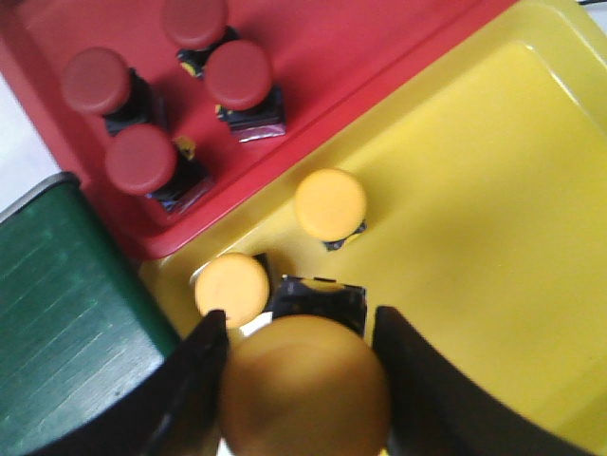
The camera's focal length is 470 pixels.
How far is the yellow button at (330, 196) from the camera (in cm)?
24.8
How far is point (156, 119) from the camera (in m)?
0.310
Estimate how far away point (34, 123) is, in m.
0.310
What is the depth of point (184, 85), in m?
0.335
